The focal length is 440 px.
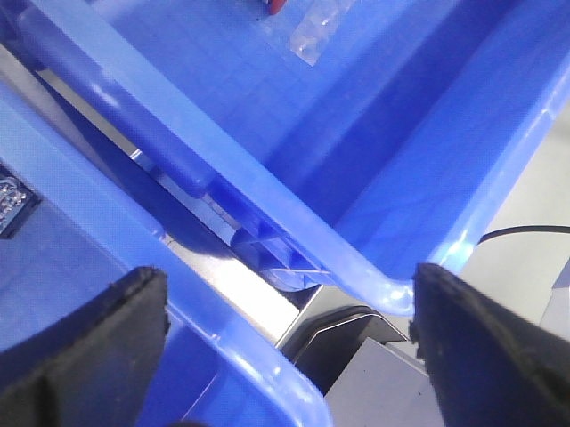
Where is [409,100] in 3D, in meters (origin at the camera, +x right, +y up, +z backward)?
(0.120, 0.093, -0.427)

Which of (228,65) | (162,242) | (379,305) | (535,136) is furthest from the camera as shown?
(228,65)

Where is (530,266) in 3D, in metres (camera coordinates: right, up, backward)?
(0.632, -0.183, -1.146)

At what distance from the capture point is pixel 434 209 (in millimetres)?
242

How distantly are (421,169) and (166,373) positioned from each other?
9.29 inches

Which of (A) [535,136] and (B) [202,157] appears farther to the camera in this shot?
(A) [535,136]

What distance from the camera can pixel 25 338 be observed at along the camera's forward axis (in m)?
0.290

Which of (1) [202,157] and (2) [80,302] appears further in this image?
(2) [80,302]

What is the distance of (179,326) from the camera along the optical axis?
329 millimetres

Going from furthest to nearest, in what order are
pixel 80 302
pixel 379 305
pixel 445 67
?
pixel 445 67, pixel 80 302, pixel 379 305

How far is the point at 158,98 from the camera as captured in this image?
18.7 cm

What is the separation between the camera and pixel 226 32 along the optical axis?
14.95 inches

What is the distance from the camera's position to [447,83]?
443 mm

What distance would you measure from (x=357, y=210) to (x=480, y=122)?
0.117m

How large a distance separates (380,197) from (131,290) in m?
0.268

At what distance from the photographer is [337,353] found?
3.407 feet

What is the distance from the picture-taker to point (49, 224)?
301 mm

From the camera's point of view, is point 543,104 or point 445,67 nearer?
point 543,104

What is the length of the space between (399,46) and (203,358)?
0.337 m

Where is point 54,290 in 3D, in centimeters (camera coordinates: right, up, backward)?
(-15.5, -6.4, -29.8)

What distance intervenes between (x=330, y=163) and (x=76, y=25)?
0.247 metres

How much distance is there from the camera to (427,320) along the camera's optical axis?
0.348 ft

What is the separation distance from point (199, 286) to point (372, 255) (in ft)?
0.394
